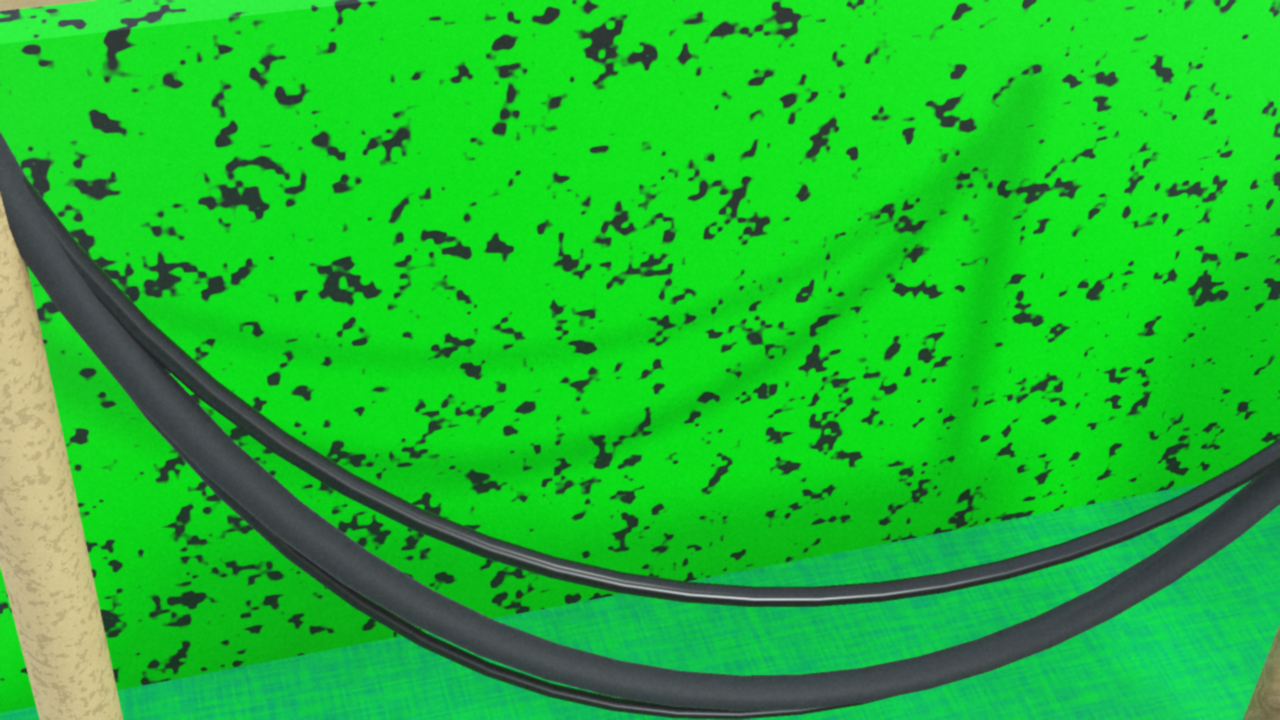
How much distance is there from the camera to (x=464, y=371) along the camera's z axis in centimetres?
78.0

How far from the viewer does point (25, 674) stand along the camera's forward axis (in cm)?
82.2

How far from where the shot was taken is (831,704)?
2.189ft

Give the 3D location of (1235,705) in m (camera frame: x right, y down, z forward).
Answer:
(0.260, 0.151, 0.863)

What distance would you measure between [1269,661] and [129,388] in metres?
0.43

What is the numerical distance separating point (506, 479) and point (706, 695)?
0.662 ft

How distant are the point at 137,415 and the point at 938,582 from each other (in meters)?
0.31

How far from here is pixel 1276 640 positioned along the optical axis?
2.327 feet

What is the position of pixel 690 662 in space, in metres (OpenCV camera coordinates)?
(0.022, 0.133, 0.868)

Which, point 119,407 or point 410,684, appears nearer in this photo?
point 119,407

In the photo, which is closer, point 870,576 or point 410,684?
point 410,684

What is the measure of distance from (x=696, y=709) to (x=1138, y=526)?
0.16m

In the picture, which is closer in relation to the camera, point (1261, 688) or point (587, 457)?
point (1261, 688)

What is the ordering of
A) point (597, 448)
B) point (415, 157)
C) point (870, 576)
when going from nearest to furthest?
point (415, 157)
point (597, 448)
point (870, 576)

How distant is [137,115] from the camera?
66.3 centimetres

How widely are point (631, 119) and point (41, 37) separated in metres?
0.21

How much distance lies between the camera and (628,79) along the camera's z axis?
0.71m

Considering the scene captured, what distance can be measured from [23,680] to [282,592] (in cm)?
11.2

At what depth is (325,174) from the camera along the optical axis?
700 millimetres

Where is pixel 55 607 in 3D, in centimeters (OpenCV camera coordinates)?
(-16.3, 6.9, 55.2)

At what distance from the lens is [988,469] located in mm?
912

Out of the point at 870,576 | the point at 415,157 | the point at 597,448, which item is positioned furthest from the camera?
the point at 870,576

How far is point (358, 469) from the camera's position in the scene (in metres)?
0.80
